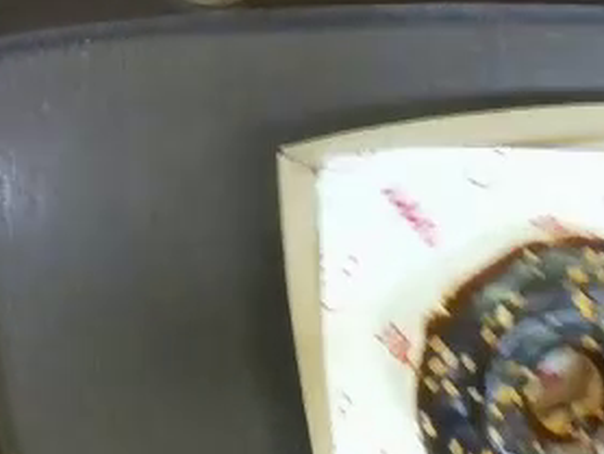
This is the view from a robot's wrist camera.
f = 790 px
### Is the gap between the camera and the point at (550, 405) smaller than 500 millimeters?
yes

### Check which of the point at (216, 363) and the dark chocolate donut at (561, 381) is farther from the camera.
the point at (216, 363)

### What's the distance to the point at (318, 66) from the camera position?
about 239 millimeters

